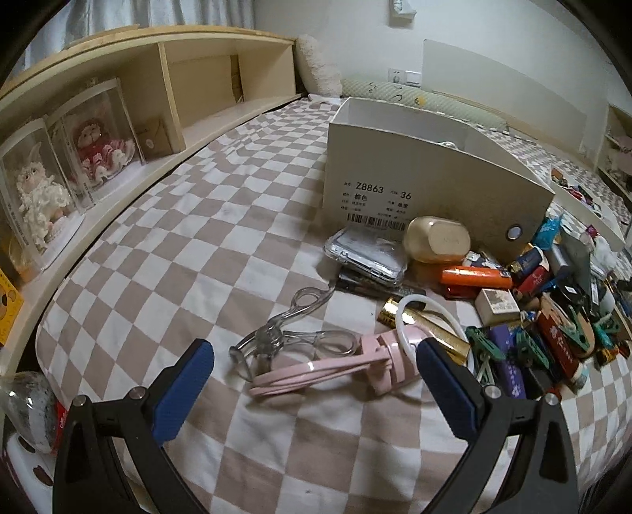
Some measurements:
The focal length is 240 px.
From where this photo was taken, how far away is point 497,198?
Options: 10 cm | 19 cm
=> 19 cm
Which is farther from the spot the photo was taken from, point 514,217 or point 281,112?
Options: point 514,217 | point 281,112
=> point 281,112
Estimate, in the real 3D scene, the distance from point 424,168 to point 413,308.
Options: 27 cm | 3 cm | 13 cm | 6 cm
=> 13 cm
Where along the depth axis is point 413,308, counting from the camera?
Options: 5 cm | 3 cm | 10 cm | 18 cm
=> 18 cm
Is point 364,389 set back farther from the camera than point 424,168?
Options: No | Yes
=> No
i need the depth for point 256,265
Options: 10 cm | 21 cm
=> 21 cm
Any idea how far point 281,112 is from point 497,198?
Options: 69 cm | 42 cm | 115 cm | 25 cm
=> 69 cm
